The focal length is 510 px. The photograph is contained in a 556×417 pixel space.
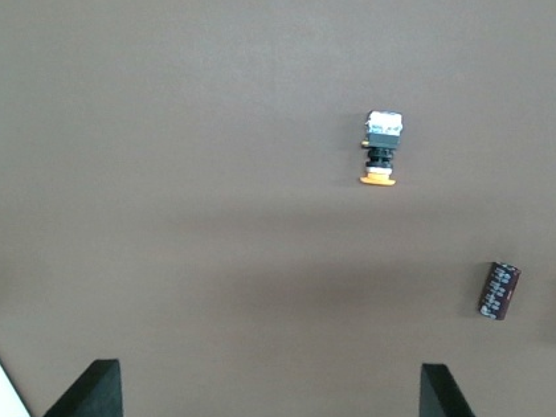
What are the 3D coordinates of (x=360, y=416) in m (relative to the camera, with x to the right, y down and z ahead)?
(0.103, 0.256, 0.634)

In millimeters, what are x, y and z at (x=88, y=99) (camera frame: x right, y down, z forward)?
(-214, -123, 587)

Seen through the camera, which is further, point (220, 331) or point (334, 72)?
point (220, 331)

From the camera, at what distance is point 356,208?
23.17 inches

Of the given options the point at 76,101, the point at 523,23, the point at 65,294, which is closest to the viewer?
the point at 523,23

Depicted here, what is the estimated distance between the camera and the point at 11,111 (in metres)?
0.596

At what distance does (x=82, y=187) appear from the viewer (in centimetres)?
60.6

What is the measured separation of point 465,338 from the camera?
60.7 cm

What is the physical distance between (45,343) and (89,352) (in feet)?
0.178

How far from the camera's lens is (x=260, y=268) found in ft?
1.997

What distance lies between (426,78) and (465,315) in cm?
28.2

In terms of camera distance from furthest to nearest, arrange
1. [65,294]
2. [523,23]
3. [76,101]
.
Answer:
[65,294], [76,101], [523,23]

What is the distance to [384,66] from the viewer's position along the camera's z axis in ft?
1.831

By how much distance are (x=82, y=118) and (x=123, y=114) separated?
0.156ft

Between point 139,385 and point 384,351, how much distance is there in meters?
0.302

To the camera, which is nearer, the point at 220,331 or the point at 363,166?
the point at 363,166

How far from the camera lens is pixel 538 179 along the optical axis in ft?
1.864

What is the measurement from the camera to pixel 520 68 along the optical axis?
1.797ft

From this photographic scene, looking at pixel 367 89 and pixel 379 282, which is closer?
pixel 367 89

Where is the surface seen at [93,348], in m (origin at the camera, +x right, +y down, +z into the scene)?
(-0.223, 0.170, 0.641)

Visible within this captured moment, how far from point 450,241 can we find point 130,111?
39.7 cm

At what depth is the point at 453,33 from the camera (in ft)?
1.792

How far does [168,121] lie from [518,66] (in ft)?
1.301
